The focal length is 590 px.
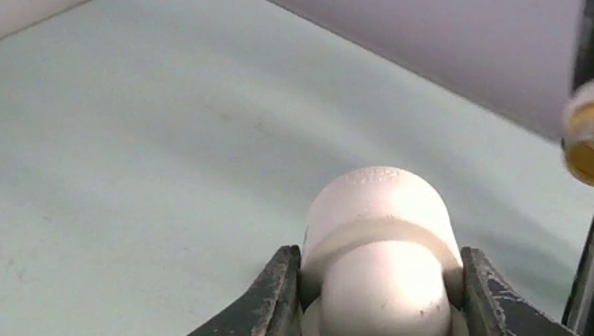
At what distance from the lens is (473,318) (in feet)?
0.35

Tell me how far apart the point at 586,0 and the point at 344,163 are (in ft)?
1.69

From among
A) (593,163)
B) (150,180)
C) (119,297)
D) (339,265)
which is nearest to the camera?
(339,265)

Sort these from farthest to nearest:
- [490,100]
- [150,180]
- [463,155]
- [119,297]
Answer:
[490,100] > [463,155] > [150,180] > [119,297]

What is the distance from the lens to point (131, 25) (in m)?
0.82

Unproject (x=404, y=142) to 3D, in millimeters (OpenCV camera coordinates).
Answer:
(136, -32, 726)

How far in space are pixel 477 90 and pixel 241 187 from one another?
442 mm

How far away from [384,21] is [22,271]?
0.61 metres

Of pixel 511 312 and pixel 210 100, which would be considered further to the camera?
pixel 210 100

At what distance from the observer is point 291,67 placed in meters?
0.80

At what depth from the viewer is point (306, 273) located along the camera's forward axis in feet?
0.40

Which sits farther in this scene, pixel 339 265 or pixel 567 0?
pixel 567 0

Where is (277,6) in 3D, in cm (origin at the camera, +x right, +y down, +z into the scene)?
(-2.6, -26.2, 98.3)

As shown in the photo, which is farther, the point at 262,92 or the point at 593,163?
the point at 262,92

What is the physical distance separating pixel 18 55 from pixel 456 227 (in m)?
0.54

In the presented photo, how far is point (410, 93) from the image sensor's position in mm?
804

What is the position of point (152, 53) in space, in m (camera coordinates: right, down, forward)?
(-0.176, -0.142, 0.781)

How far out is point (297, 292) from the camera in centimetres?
11.6

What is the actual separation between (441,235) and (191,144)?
575 millimetres

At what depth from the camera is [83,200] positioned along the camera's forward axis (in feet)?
1.97

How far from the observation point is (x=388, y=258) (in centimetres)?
11.4

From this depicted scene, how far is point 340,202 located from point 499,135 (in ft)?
2.27

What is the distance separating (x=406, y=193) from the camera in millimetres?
126
